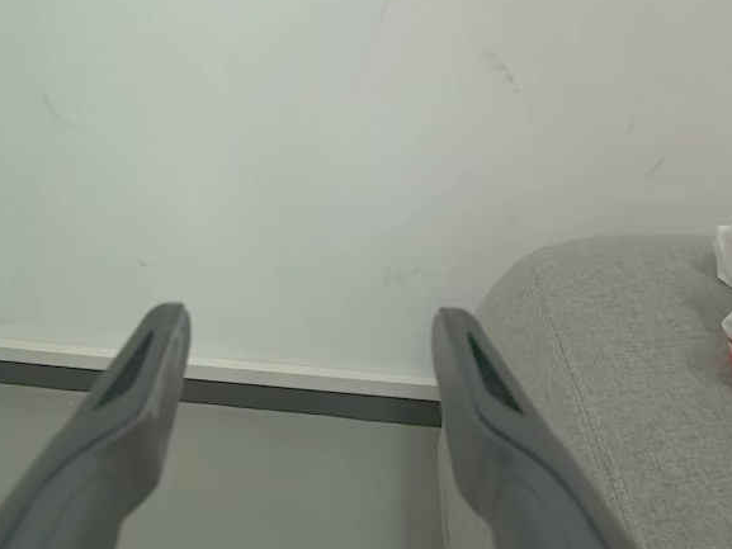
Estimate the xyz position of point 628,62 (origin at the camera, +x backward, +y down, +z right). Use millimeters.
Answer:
(-554, -185, 227)

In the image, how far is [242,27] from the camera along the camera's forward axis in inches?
21.62

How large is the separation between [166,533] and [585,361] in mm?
468

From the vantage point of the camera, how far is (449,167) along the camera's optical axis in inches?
23.94

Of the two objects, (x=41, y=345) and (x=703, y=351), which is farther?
(x=41, y=345)

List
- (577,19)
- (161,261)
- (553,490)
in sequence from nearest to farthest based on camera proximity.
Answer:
(553,490)
(577,19)
(161,261)

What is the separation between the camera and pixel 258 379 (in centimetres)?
74.0

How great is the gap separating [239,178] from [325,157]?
9.2 centimetres

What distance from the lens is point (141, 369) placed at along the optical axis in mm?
88

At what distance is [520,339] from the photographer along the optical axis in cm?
42.1

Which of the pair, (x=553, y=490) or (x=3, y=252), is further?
(x=3, y=252)

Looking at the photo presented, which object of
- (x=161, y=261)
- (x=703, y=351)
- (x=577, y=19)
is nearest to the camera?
(x=703, y=351)

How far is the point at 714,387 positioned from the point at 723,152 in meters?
0.353

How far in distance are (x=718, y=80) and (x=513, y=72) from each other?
0.584 feet

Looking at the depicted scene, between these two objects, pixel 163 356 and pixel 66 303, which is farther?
pixel 66 303

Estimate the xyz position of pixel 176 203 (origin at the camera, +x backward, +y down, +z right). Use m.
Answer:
(-0.639, -0.075, -0.201)

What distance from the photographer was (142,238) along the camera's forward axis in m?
0.662

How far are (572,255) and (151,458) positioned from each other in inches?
16.83

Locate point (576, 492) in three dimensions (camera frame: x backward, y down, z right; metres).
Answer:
(-0.075, 0.026, 0.025)

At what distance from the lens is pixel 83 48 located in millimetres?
562

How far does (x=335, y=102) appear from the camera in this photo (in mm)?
580

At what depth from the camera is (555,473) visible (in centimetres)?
7.8

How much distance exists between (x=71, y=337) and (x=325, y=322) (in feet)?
1.049
